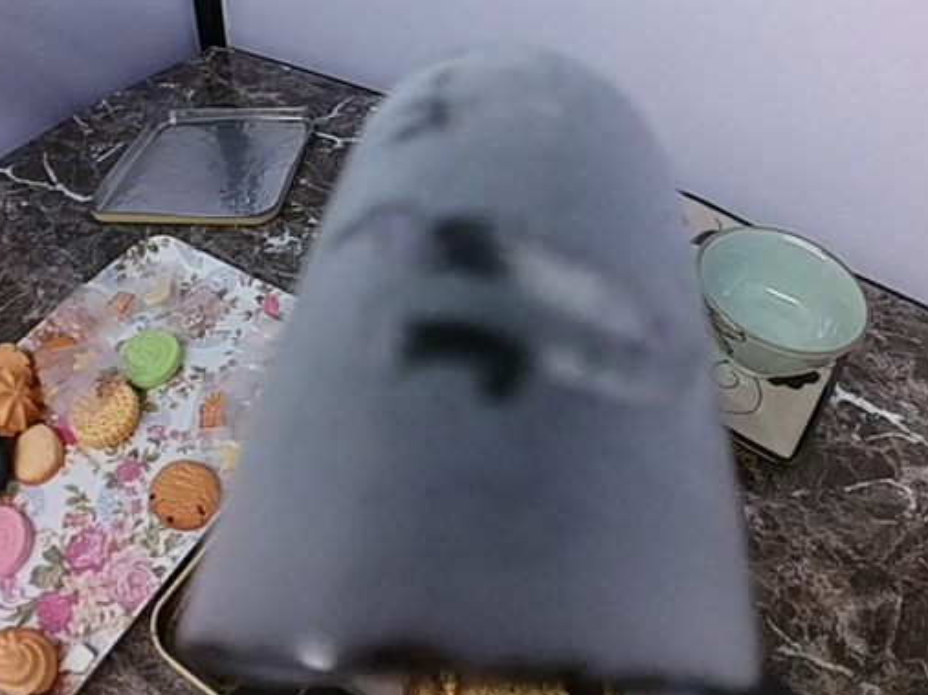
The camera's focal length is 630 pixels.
<question>After a horizontal flip of the picture, which one should I tell a viewer is the leftmost, the pink cookie at (x=0, y=540) or the green cookie at (x=151, y=354)?</question>
<answer>the green cookie</answer>
<question>Would it be false to say the pink cookie at (x=0, y=540) is to the right of the green cookie at (x=151, y=354) from the camera's view?</question>
<answer>yes</answer>
<question>A robot ignoring depth compares the image sizes of the green cookie at (x=151, y=354) and the pink cookie at (x=0, y=540). Would it underestimate or overestimate the true size of the green cookie at (x=151, y=354) relative to the pink cookie at (x=0, y=540)?</question>
<answer>underestimate</answer>
<question>Using a heat-style depth colormap where near is light and far is dark, would the pink cookie at (x=0, y=540) or the green cookie at (x=151, y=354) be the lighter patch? Answer the pink cookie at (x=0, y=540) or the green cookie at (x=151, y=354).</question>
<answer>the pink cookie</answer>
<question>If the floral tray at (x=101, y=558) were pushed to the right in the image, would it end up nearer the photo's centre?</question>
<answer>yes</answer>
